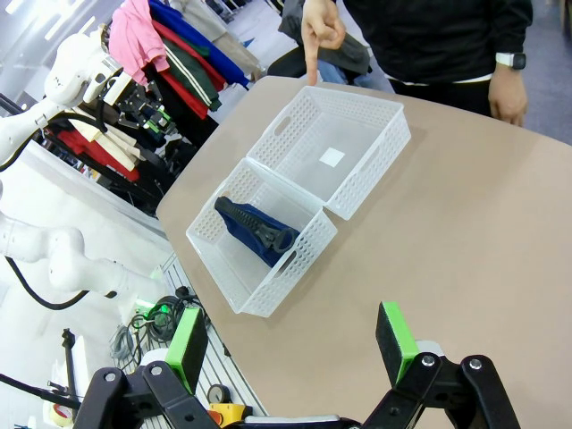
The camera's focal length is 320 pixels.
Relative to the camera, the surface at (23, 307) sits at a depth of 1.51 m.
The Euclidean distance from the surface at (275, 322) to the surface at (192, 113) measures 1.76 m.
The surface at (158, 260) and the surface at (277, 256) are 1.82 m apart.
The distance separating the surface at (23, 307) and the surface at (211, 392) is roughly 1.71 m.
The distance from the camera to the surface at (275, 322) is 0.52 m.
